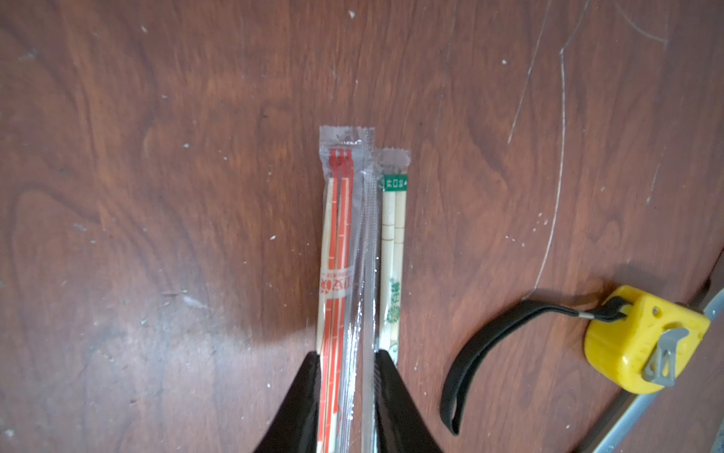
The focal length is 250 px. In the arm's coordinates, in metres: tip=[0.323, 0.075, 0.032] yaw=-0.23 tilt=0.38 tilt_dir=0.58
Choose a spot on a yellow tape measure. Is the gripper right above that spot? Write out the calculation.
Yellow tape measure: pixel (642, 337)
Where the gripper would land: (346, 344)
Error right in the image ≈ 0.161 m
Error up in the image ≈ -0.014 m (measured in the arm's xy plane; from this camera angle, the point appears above the landing spot)
Image right, in the arm's axes = (cos(yaw), sin(yaw)) = (cos(-0.23), sin(-0.23)) = (0.974, -0.228)
Image up, in the arm's axes = (-sin(yaw), cos(yaw)) = (0.228, 0.974)
Move = error right * image right + error up * image up = 0.161 * (0.974, -0.228) + (-0.014) * (0.228, 0.974) = (0.154, -0.050) m
Goal = tip + move = (0.323, 0.075) + (0.154, -0.050) = (0.477, 0.025) m
Distance to move = sqrt(0.154^2 + (-0.050)^2) = 0.162 m
Lined up (within 0.02 m)? 0.162 >= 0.02, so no
